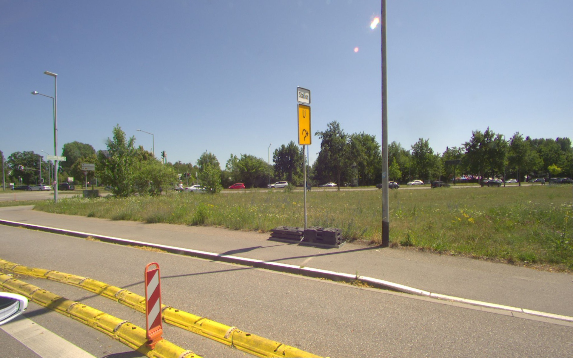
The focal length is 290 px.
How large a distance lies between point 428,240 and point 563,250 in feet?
7.35

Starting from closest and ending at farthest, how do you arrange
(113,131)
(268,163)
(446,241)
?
(446,241) < (113,131) < (268,163)

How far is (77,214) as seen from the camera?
1394 centimetres

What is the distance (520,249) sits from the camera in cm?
571

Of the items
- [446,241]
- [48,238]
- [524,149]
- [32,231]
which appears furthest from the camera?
[524,149]

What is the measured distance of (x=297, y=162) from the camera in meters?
70.2

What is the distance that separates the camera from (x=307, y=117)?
23.3ft

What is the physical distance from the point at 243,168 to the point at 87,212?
5262cm

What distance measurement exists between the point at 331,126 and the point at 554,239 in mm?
41281

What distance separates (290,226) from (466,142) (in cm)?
5859

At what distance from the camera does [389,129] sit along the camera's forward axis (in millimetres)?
6407

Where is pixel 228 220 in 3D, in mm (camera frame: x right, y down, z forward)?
(-1922, 1152, 9624)

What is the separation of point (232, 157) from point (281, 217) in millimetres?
63362

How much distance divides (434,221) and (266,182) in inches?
2595

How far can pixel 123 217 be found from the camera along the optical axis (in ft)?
39.0

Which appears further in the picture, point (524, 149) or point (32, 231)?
point (524, 149)

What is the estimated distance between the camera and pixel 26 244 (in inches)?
307

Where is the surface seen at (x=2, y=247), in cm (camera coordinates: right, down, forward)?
(-717, 153, 740)

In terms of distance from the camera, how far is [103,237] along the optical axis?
840cm

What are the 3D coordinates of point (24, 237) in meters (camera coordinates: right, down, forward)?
(-7.98, 1.54, 8.91)

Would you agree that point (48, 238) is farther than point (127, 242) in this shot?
Yes

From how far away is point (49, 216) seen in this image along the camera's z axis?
1326 centimetres

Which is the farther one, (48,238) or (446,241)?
(48,238)
